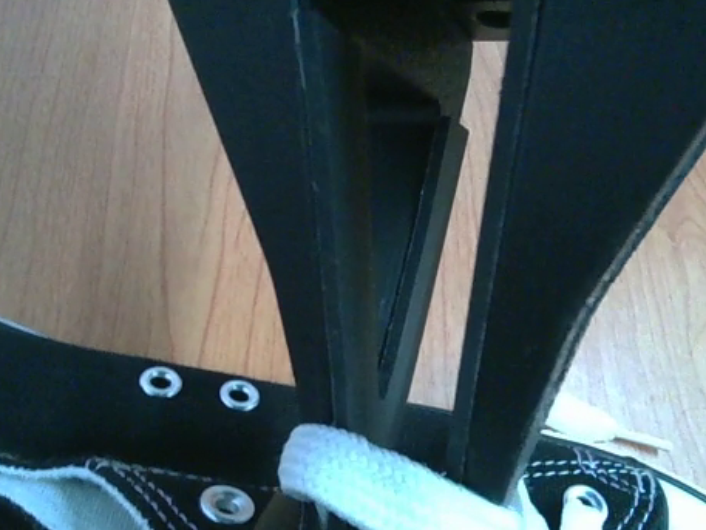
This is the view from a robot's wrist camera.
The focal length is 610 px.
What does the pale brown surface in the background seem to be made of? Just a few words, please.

Wood or wood-look material

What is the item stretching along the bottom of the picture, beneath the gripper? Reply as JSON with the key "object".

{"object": "shoe"}

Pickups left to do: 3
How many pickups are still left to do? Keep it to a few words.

3 pickups left

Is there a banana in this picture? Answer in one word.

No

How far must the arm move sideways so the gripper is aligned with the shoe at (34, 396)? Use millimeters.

left: 59 mm

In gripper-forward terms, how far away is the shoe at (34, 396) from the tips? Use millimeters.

approximately 30 mm

